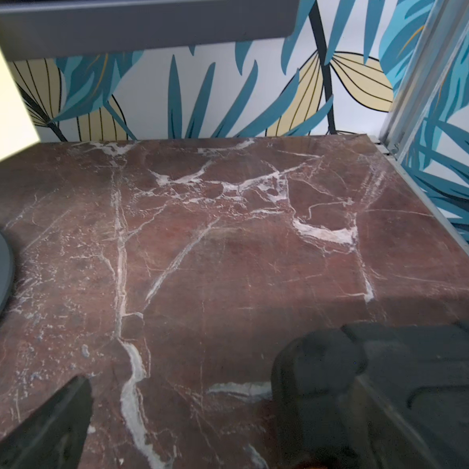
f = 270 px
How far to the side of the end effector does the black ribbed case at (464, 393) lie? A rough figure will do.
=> Right: 0.10 metres
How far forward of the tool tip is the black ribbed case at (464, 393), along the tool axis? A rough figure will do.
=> Around 0.01 metres
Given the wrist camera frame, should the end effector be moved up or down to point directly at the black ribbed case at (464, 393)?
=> Down
